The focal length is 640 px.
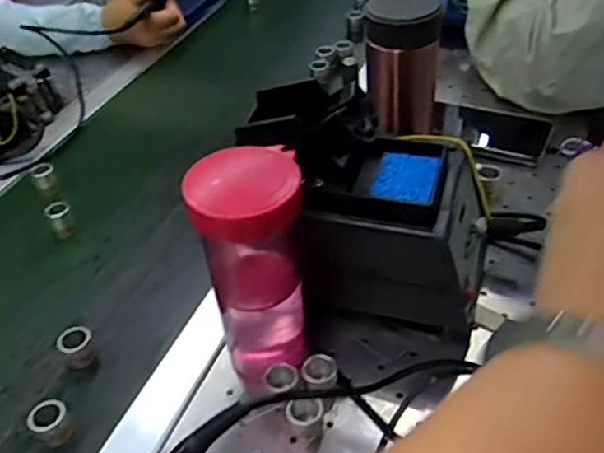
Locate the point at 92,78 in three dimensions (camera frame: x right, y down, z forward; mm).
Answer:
(-325, -229, 985)

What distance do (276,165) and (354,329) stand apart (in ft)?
0.615

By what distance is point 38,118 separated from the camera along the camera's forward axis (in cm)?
80.9

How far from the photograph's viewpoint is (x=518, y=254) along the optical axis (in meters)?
0.554

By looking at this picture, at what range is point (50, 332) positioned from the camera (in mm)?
530

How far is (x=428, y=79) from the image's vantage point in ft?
2.627

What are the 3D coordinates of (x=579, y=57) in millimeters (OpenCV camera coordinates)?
(289, -176, 661)

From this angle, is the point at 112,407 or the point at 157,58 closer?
the point at 112,407

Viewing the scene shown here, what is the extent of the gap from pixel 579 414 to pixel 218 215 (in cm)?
24.8

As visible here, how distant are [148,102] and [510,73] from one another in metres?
0.465

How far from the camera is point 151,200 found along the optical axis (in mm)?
660

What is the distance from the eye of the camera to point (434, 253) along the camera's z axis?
44.4cm

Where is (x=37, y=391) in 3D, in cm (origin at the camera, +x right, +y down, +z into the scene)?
(-20.5, 12.8, 49.3)

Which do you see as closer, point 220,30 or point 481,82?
point 481,82

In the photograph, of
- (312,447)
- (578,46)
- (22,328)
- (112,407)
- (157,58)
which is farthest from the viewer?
(157,58)

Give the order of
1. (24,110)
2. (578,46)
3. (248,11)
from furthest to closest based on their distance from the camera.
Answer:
(248,11) > (24,110) > (578,46)

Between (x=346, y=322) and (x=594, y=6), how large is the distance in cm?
41.1

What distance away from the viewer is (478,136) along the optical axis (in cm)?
94.9

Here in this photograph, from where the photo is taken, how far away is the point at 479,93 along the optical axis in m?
0.800

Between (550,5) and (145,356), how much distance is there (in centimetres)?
54.0

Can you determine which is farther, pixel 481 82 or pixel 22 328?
pixel 481 82

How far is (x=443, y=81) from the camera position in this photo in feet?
2.715
